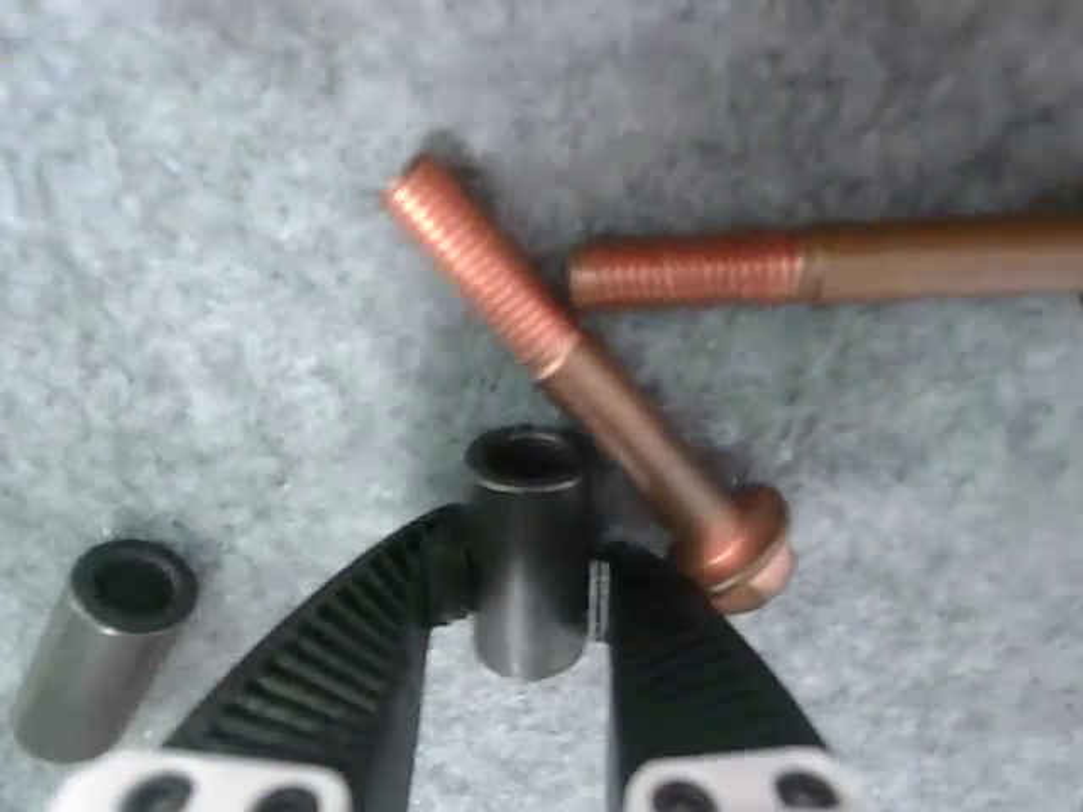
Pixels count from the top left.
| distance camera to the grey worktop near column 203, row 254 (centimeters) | 10 |
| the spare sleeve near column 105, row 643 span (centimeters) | 4 |
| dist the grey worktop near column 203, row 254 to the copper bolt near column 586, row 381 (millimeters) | 52 |
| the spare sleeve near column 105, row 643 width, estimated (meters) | 0.02 |
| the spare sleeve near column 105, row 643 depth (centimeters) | 11 |
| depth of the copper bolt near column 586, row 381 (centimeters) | 10 |
